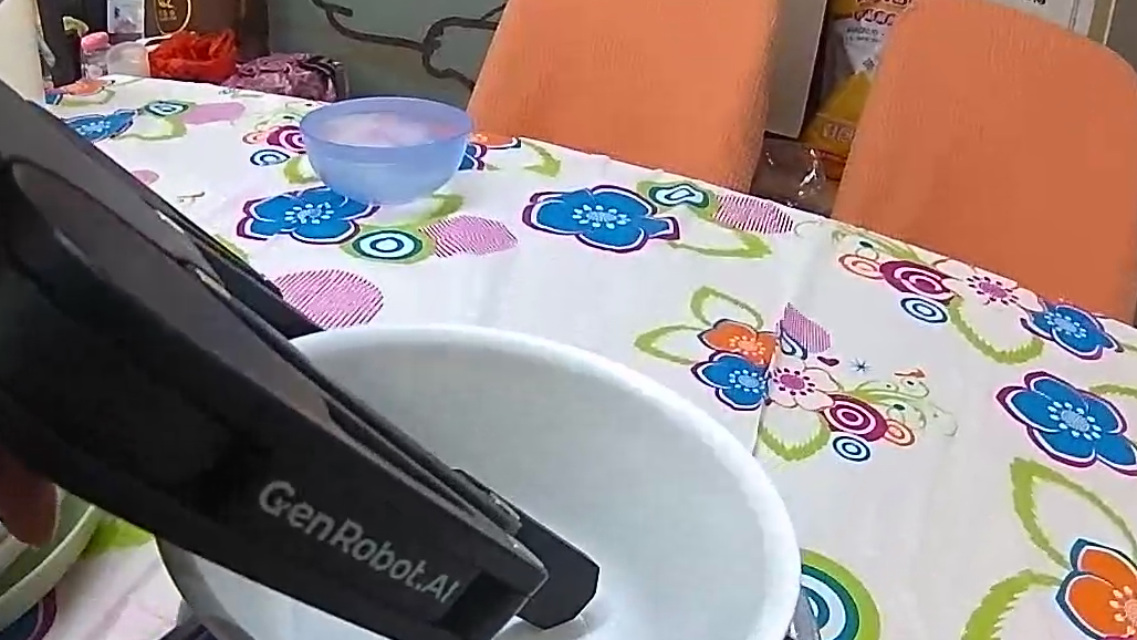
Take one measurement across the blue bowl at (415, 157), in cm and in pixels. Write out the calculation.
True size ~ 8.8 cm
Edge pixels: (306, 154), (466, 147)
Apparent size = sqrt((466 - 306)**2 + (154 - 147)**2) = 160 px
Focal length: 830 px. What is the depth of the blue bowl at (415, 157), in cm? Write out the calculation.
Depth = focal length * true size / apparent size = 830 * 8.8 / 160 = 45.7 cm
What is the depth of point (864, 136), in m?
0.805
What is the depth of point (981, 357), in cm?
36.8
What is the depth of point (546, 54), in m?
0.932
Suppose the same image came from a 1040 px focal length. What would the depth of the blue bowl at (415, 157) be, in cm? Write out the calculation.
Depth = focal length * true size / apparent size = 1040 * 8.8 / 160 = 57.2 cm
